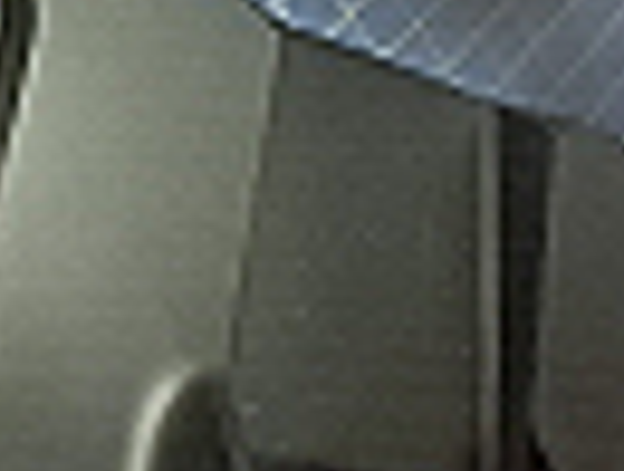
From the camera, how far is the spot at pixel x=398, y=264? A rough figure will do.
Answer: 51 centimetres
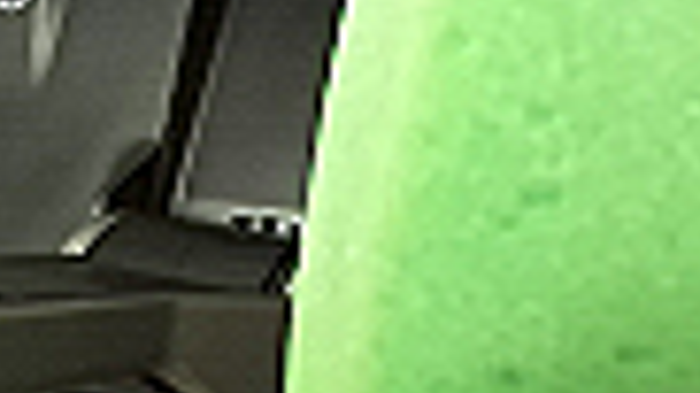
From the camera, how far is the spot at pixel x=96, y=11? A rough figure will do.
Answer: 55 centimetres
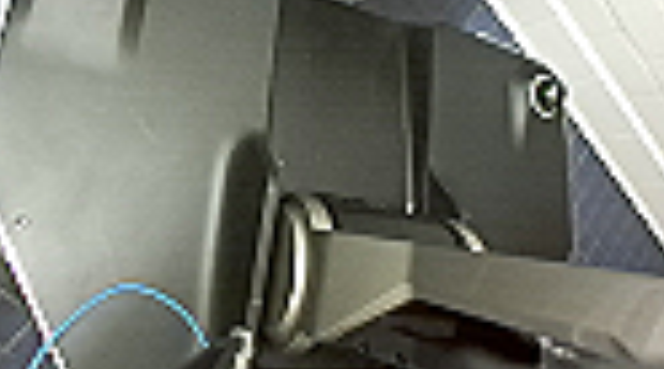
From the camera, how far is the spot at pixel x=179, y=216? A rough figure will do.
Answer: 40 centimetres
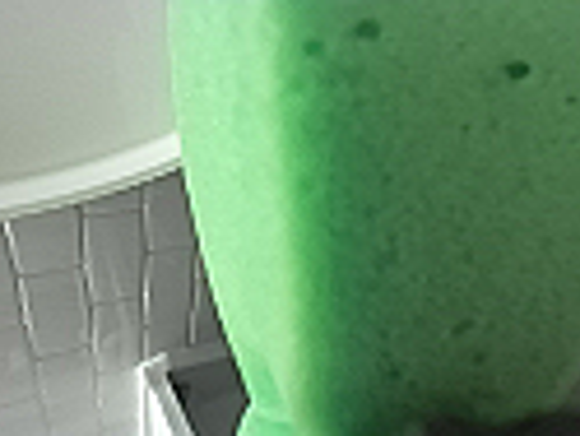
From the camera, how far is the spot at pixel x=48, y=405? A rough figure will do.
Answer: 68 centimetres
